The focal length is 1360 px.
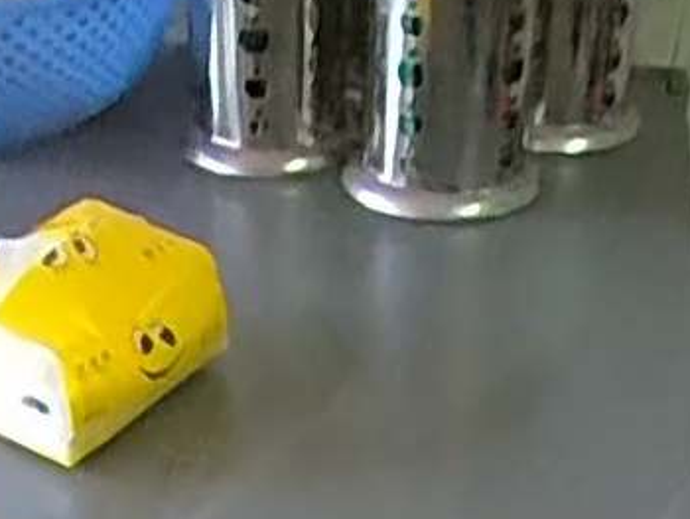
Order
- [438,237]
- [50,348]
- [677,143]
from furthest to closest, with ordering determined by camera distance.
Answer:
[677,143], [438,237], [50,348]

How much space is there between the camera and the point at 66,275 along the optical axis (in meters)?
0.58

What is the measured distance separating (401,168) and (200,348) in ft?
0.74

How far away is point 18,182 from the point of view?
0.89 meters

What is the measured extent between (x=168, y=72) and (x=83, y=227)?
25.9 centimetres

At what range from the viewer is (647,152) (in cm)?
92.2

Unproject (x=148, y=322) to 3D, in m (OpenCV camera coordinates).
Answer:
(-0.085, 0.027, 0.586)

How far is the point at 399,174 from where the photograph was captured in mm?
786

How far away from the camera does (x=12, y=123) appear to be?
0.85 m

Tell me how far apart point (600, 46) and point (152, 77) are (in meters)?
0.30

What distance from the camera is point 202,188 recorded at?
2.846ft

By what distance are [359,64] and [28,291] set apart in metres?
0.34

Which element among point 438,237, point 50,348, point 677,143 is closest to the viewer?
point 50,348

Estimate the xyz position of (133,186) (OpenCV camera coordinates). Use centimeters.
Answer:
(-13.9, -4.8, 88.8)

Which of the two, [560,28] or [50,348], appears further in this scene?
[560,28]

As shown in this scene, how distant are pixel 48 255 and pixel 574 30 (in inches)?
16.30

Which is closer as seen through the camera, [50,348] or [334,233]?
[50,348]

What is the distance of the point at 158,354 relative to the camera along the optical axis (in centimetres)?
58.6

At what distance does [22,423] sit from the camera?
0.58m

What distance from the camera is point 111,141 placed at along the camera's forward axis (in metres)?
0.89

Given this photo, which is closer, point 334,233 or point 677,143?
point 334,233

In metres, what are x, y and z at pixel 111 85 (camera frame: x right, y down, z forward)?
(-0.147, -0.109, 0.857)

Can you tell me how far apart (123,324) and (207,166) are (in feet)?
0.95
